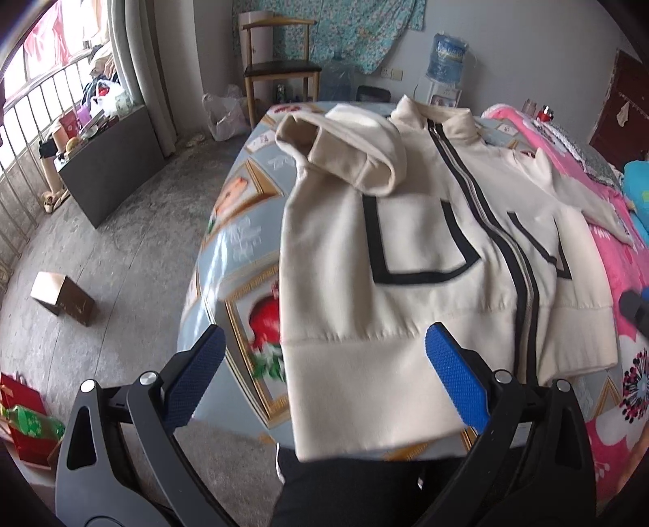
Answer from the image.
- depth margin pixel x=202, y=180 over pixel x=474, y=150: 0.654 metres
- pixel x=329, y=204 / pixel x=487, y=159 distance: 0.364 metres
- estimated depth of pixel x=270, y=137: 0.400 metres
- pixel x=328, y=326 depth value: 0.189 metres
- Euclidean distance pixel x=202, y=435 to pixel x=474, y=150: 0.957 metres
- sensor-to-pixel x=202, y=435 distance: 0.491 metres
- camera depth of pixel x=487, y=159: 0.395 metres
